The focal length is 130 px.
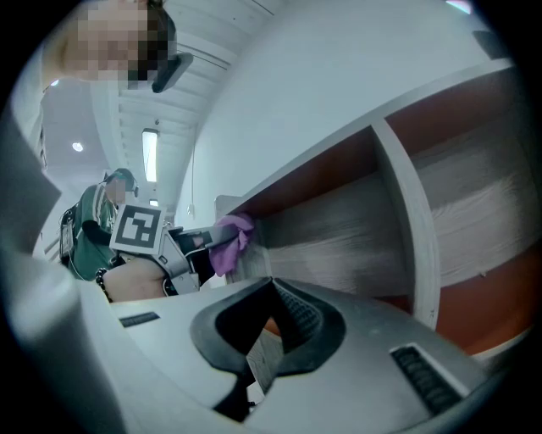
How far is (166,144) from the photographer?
4.828ft

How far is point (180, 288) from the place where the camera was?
0.427 feet

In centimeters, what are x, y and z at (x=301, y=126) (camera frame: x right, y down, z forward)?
(7.4, -21.7, 27.1)

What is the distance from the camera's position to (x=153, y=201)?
8.810 ft

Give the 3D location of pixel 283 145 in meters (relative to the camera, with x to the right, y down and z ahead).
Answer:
(0.031, -0.187, 0.314)

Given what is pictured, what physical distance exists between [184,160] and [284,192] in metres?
2.489

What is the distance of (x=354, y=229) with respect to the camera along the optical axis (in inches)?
7.81

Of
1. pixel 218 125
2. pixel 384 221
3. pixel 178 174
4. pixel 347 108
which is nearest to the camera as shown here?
pixel 384 221

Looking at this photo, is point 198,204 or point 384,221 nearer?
point 384,221

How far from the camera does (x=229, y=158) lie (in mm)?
544

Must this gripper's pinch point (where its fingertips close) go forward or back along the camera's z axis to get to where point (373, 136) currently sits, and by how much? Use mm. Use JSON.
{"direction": "back", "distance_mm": 23}

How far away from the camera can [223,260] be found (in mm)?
217

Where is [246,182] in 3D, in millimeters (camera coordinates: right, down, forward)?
(-90, -117, 440)

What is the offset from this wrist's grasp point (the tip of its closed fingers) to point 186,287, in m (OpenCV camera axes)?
(-0.103, 0.040, 0.029)

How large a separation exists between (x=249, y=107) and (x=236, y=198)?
1.395 feet

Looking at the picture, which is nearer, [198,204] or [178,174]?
[198,204]

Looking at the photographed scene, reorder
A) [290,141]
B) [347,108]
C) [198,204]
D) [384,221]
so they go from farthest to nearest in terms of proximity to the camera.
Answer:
[198,204]
[290,141]
[347,108]
[384,221]

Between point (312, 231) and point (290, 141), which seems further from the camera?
point (290, 141)

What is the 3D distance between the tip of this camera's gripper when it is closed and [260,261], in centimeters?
23.2

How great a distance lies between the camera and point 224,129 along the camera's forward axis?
0.615 m

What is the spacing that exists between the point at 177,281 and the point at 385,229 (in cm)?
30.7

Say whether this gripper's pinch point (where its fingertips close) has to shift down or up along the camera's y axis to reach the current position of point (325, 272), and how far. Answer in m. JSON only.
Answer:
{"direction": "down", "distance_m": 0.060}

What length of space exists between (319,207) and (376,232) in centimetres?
11.3

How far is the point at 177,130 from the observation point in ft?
4.386

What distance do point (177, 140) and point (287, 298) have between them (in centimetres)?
232.6

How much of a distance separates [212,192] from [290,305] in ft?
2.480

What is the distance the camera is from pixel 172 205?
2.957 meters
